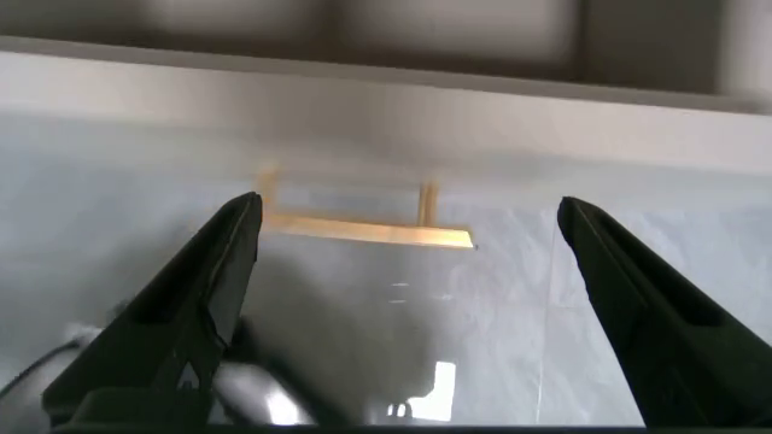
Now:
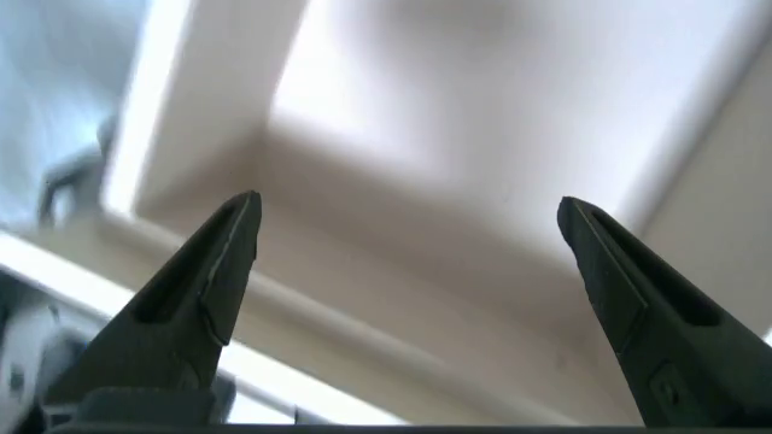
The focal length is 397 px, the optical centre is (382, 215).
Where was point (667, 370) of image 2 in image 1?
on the gripper
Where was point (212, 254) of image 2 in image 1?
on the gripper
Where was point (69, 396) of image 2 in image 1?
on the gripper
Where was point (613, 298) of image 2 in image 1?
on the gripper
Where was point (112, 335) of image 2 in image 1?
on the gripper
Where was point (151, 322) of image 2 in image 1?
on the gripper
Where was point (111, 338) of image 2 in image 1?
on the gripper
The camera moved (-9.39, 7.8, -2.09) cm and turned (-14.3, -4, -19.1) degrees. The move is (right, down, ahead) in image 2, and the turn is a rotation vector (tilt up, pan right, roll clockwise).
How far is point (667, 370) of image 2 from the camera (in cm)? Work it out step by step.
Same point in image 1: it moves with the camera, so can't triangulate
Depth by eye ≈ 8.7 cm
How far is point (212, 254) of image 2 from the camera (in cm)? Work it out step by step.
Same point in image 1: it moves with the camera, so can't triangulate
Depth by eye ≈ 10.6 cm
